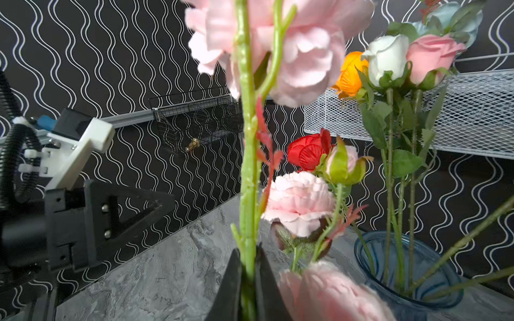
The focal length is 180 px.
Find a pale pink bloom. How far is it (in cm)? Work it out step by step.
Pixel: (302, 201)
Edges: (287, 228), (314, 175)
Size in pixels = sqrt((314 - 287)**2 + (228 - 175)**2) = 59 px
Real size ~ 5.2 cm
Distance from the camera = focal length * real size / size in pixels = 180 * 5.2 / 59 = 15.9 cm
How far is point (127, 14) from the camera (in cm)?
49.0
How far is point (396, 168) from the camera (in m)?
0.225
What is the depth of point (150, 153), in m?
0.598
